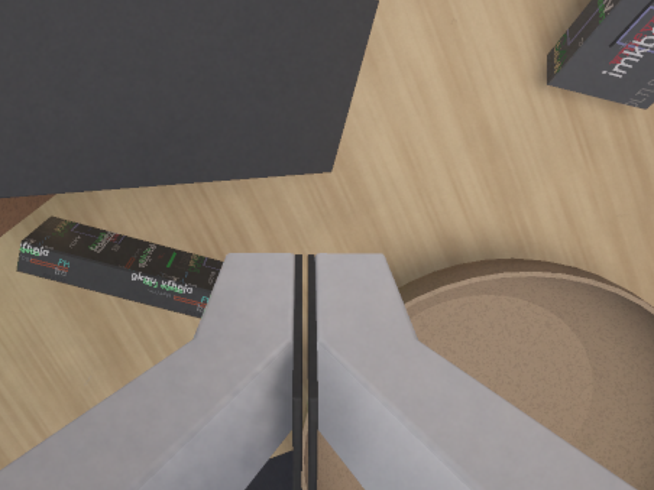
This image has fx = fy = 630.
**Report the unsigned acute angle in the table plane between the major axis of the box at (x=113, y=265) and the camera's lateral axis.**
17°.

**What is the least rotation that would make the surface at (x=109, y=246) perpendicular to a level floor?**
0°.

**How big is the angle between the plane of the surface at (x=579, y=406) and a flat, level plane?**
0°.

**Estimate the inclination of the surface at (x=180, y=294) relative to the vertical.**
89°.

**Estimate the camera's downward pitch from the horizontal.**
69°.

